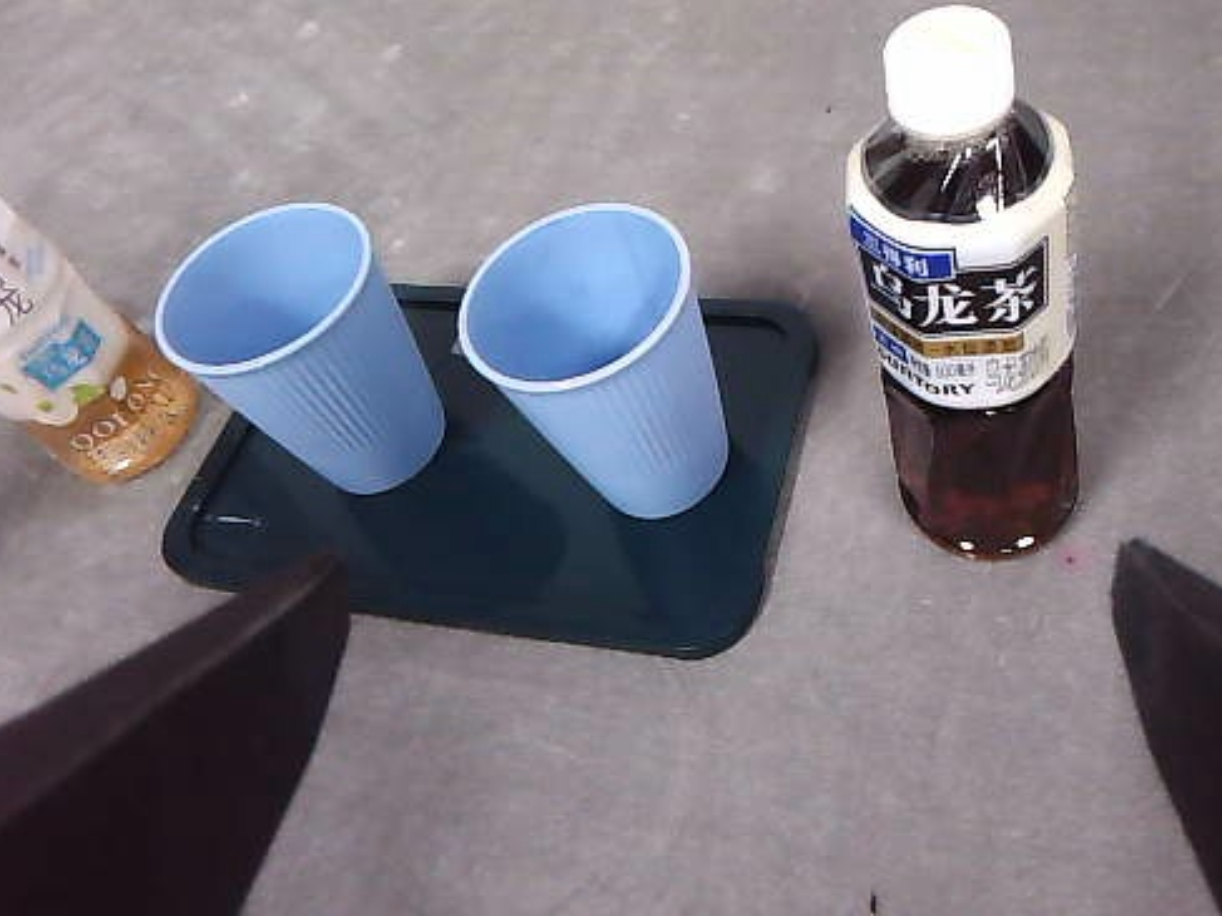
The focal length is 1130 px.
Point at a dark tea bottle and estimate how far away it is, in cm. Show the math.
Pixel: (967, 314)
Opposite edges: (863, 284), (1071, 280)
Size in the image = √((1071 − 863)² + (284 − 280)²) = 208 px
Actual size ≈ 5.5 cm
Distance from the camera = focal length × actual size ÷ size in the image = 1130 × 5.5 ÷ 208 = 29.9 cm
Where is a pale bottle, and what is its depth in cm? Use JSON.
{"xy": [36, 350], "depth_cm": 44.8}
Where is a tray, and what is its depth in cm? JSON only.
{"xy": [535, 555], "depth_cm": 44.0}
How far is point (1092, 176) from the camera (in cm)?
50.4
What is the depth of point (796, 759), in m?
0.374
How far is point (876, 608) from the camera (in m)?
0.400
